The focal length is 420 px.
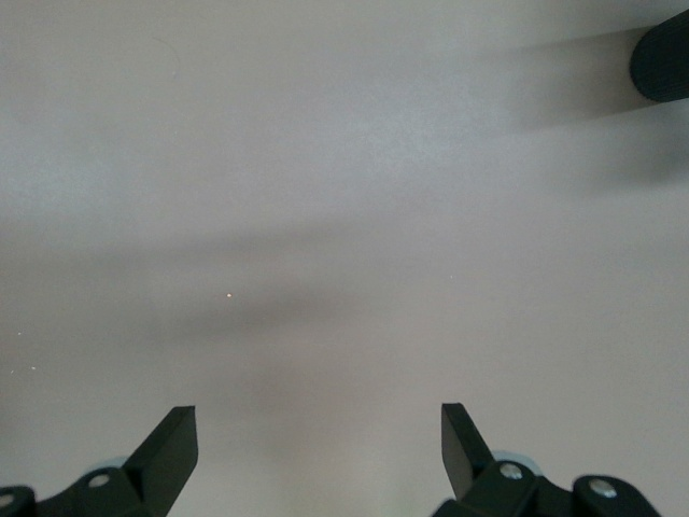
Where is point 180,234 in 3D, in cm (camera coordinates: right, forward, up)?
(-23.0, 57.2, 3.6)

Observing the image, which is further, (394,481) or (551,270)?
(394,481)

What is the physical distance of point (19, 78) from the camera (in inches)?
21.15

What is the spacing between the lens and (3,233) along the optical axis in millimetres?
573

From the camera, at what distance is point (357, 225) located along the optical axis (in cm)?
56.9

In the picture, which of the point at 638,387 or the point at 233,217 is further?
the point at 638,387

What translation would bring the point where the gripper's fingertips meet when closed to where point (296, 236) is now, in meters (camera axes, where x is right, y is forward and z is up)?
(-0.059, 0.408, 0.092)

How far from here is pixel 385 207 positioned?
564mm

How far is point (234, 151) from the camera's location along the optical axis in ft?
1.811

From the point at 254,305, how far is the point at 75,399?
12.25 inches

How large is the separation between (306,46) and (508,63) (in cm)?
26.0

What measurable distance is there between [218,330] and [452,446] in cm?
50.9

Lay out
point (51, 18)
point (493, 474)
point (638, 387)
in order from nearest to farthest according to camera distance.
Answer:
point (493, 474) < point (51, 18) < point (638, 387)

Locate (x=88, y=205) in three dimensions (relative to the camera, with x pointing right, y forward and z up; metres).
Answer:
(-0.354, 0.566, 0.075)

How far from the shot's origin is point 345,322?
59.3cm

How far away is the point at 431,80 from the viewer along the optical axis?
535 mm

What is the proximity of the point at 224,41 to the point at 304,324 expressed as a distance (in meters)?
0.389

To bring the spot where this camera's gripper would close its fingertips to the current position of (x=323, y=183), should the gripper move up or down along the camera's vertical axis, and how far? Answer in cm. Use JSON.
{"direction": "up", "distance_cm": 16.2}

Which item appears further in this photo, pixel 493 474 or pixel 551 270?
pixel 551 270

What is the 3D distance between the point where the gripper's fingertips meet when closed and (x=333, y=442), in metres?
0.511

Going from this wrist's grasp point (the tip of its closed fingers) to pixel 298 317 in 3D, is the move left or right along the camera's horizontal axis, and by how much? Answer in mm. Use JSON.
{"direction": "left", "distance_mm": 58}

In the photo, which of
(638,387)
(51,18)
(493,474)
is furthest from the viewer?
(638,387)

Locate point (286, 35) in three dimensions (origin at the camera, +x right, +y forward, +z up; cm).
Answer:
(-7.7, 52.6, 28.6)

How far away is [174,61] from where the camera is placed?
20.98 inches

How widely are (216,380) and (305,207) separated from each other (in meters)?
0.286

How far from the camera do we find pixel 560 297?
1.920 feet

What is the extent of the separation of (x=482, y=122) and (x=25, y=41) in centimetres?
59.8
